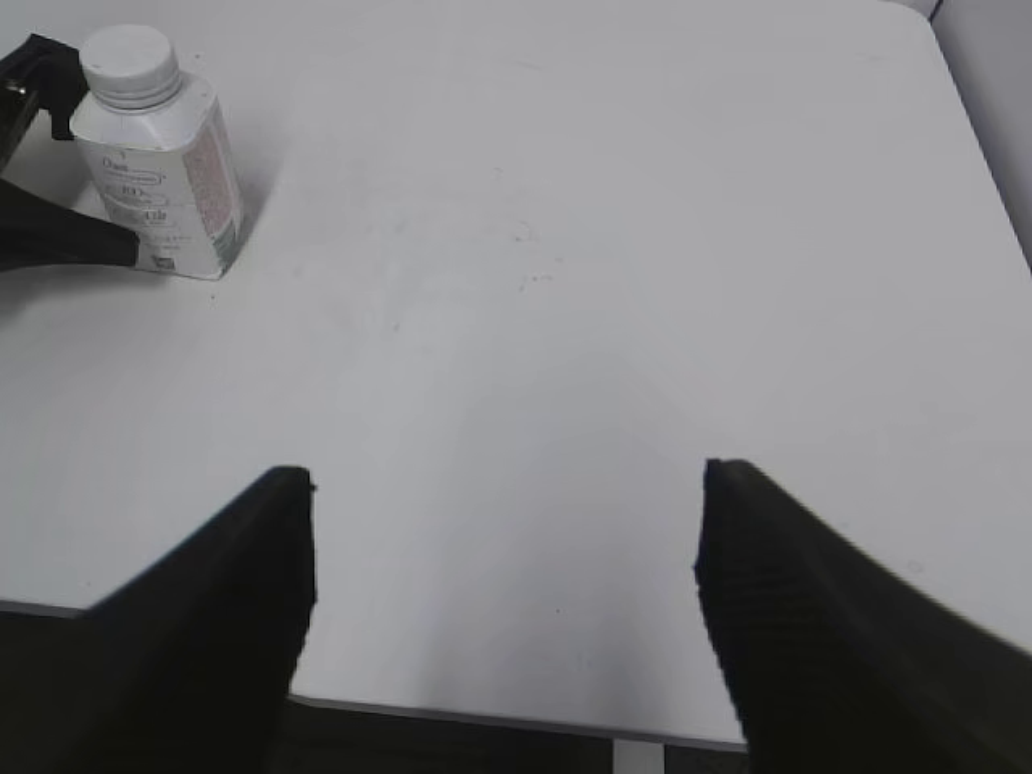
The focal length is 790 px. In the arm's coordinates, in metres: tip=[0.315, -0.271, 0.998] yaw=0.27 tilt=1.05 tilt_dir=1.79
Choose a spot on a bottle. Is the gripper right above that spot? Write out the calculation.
Bottle: at (162, 184)
Going straight down, the gripper lands at: (455, 770)
Gap right in the image ~ -0.150 m
Gap up in the image ~ 0.246 m
Image right, in the arm's axes = (cos(yaw), sin(yaw)) = (cos(0.27), sin(0.27)) = (0.964, 0.267)
Image up, in the arm's axes = (-sin(yaw), cos(yaw)) = (-0.267, 0.964)
Move = gap right * image right + gap up * image up = -0.150 * (0.964, 0.267) + 0.246 * (-0.267, 0.964) = (-0.210, 0.197) m
Target = tip + move = (0.315, -0.271) + (-0.210, 0.197) = (0.105, -0.074) m
Distance to move = sqrt((-0.210)**2 + 0.197**2) = 0.288 m
Lined up (within 0.02 m)? 0.288 >= 0.02, so no
